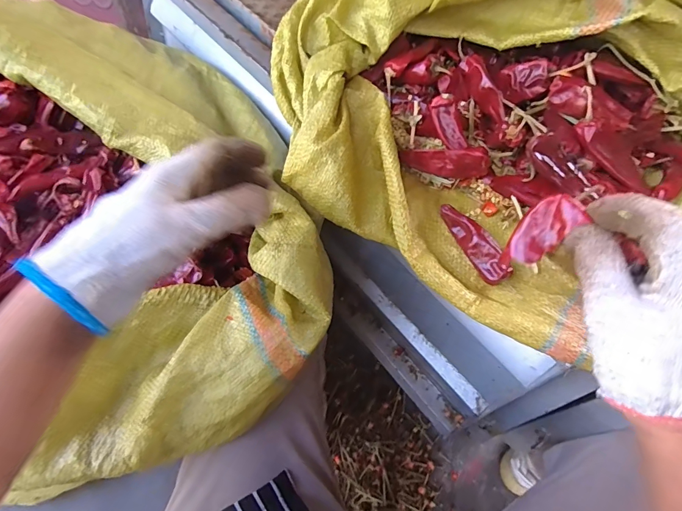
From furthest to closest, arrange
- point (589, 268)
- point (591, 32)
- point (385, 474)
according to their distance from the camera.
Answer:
point (385, 474), point (591, 32), point (589, 268)

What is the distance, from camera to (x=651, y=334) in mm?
208

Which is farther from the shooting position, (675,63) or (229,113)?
(229,113)

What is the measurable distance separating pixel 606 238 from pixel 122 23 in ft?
7.187

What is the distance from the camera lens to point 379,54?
41.6cm

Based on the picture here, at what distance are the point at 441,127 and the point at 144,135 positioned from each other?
32.2cm

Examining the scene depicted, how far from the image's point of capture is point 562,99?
0.389 metres

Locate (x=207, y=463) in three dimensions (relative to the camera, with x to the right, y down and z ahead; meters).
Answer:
(-0.133, 0.208, 0.399)

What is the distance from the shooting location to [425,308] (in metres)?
0.527

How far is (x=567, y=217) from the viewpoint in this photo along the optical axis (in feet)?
0.796

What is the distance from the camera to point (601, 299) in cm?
22.6

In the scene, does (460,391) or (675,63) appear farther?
(460,391)

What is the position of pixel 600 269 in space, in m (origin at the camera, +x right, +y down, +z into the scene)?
(0.147, 0.008, 0.226)

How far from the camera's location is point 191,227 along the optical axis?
23.1 cm

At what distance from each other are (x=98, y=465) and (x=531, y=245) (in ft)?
1.342

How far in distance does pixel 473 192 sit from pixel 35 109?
55.1 centimetres

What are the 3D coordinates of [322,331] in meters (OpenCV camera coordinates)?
(-0.017, 0.069, 0.362)

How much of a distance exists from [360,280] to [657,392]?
421 mm

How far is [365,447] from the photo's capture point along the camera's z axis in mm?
807

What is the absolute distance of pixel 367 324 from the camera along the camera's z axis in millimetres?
634

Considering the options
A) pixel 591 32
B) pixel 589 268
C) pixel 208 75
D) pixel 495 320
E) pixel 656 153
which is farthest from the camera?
pixel 208 75

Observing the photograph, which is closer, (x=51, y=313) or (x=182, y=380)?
(x=51, y=313)

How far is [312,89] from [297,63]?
1.53 inches
